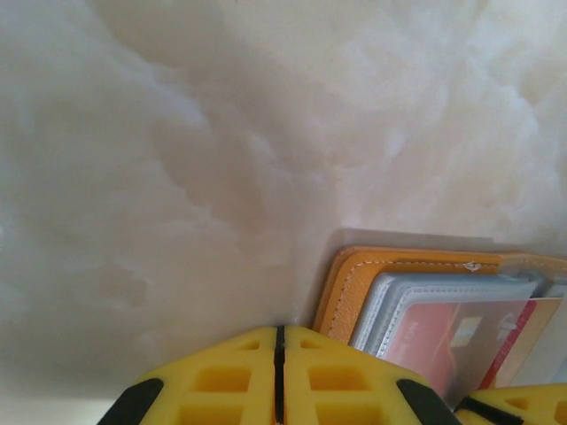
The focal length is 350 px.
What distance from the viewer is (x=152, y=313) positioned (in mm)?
76

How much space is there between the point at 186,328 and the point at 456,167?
0.259 ft

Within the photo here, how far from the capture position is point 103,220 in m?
0.064

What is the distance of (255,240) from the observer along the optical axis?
0.255ft

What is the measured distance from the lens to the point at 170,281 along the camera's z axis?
0.074 meters

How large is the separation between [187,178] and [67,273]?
0.029 meters

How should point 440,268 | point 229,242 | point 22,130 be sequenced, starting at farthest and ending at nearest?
point 440,268 → point 229,242 → point 22,130

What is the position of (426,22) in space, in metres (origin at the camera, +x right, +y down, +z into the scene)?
(0.031, -0.040, 0.072)

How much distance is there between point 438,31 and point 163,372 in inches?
3.52

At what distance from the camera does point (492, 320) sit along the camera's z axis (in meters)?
0.105

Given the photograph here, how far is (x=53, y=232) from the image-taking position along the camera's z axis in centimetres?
6.2

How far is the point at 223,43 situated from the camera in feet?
0.196

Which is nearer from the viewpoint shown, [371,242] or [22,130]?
[22,130]

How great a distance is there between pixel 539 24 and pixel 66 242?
0.115m

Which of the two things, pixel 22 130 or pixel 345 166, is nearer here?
pixel 22 130

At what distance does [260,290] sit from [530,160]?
86 mm

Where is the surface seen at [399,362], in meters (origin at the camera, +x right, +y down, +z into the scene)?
(0.034, 0.041, 0.096)

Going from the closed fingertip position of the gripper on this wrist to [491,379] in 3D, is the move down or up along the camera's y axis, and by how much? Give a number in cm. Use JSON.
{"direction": "down", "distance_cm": 2.3}

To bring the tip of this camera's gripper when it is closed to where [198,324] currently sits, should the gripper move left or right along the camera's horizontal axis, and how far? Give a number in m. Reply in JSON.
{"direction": "left", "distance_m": 0.019}

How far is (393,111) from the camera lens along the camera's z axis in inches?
3.04

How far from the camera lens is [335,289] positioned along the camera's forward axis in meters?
0.087

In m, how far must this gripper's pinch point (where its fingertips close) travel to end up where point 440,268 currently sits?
0.049

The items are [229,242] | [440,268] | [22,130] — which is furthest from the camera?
[440,268]

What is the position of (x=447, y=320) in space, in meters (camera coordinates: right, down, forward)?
(0.047, 0.029, 0.096)

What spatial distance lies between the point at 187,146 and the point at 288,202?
25 mm

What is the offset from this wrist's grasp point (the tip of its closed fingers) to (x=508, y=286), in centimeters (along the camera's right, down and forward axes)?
(6.6, -1.4, 0.7)

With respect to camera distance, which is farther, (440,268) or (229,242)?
(440,268)
